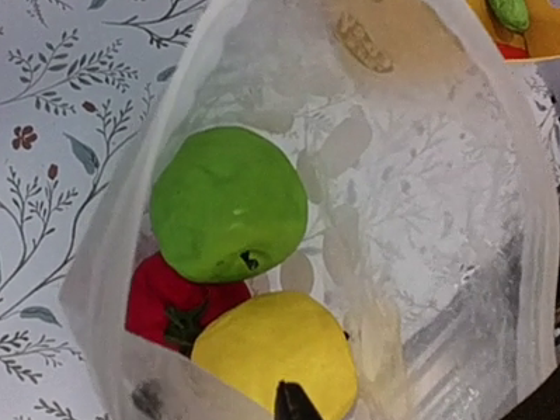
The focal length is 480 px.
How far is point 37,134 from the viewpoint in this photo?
0.274m

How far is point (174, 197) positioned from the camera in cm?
21.6

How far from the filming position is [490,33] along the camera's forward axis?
473 mm

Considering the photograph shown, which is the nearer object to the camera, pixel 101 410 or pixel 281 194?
pixel 281 194

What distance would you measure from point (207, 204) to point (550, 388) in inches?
6.17

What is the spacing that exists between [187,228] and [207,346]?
0.055 metres

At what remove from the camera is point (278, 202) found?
0.737 ft

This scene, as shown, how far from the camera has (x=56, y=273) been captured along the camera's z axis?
27.6 centimetres

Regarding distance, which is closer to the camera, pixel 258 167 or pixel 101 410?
pixel 258 167

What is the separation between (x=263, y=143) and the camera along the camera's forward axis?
9.07 inches

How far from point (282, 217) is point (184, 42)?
6.77 inches

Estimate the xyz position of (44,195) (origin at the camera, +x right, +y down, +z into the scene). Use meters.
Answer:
(-0.147, -0.007, 0.275)

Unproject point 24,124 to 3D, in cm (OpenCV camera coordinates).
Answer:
(-16.2, -5.3, 27.1)

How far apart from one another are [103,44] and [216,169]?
0.152m

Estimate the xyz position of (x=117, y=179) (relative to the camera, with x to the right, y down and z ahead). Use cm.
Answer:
(-10.5, -1.9, 29.6)

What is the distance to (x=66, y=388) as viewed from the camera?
0.273m

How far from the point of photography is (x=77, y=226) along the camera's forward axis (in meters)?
0.283

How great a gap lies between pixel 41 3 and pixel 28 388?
259 millimetres

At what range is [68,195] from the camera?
0.282 meters

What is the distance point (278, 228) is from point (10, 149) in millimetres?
179
